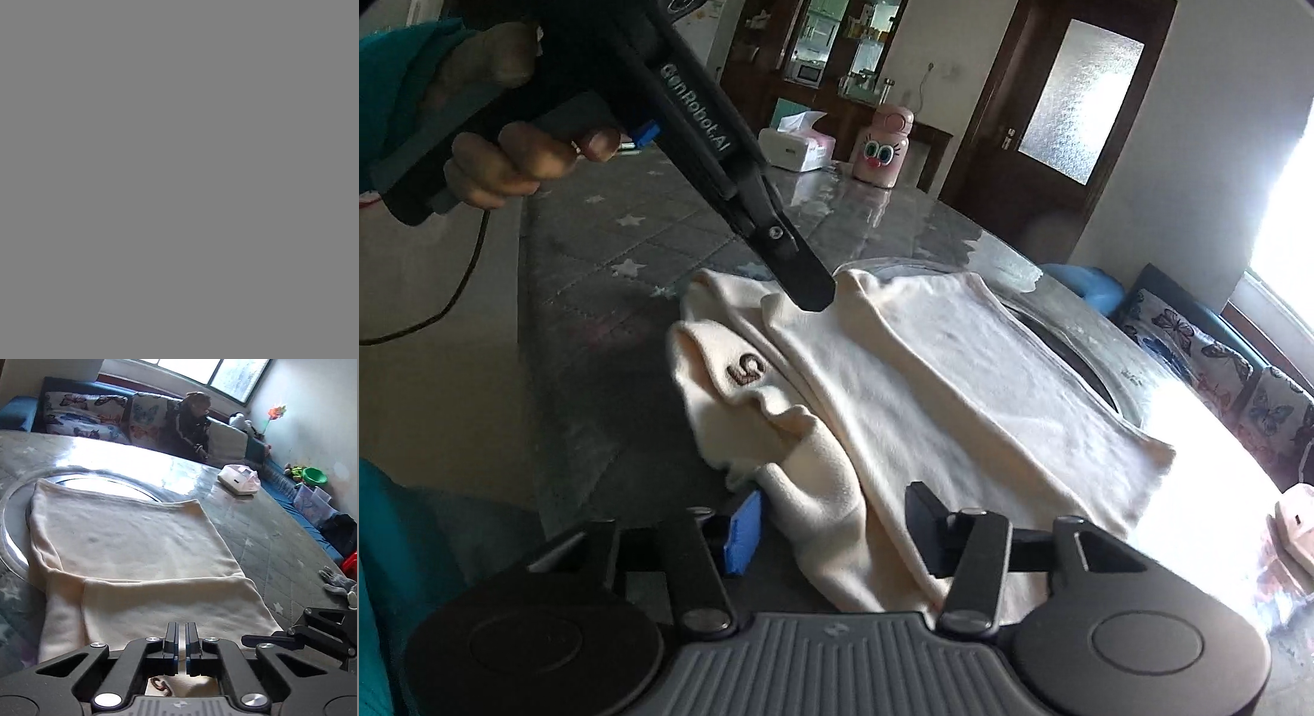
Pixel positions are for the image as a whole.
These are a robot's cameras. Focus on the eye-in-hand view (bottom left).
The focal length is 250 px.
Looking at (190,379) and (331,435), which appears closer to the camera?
(331,435)

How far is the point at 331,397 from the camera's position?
1993 mm

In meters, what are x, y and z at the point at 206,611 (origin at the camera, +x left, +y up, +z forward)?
(-0.028, -0.076, 0.250)

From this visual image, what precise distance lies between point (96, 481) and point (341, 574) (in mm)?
622

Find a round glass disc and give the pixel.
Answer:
[12,519]

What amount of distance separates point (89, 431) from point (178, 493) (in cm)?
125.8

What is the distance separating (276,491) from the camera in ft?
7.56

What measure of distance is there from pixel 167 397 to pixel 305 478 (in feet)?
4.70

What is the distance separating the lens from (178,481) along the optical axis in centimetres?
55.3

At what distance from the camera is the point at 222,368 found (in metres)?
2.58

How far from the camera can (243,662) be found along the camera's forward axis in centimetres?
8.0

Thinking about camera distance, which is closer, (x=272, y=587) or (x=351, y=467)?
(x=272, y=587)

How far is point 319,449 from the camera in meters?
2.19

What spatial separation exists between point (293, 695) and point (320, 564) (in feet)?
1.91

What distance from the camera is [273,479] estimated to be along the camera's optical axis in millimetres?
2437

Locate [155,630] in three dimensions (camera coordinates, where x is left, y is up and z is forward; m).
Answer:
(0.020, -0.081, 0.208)

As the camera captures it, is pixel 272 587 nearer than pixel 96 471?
Yes

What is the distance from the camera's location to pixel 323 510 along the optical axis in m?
1.92
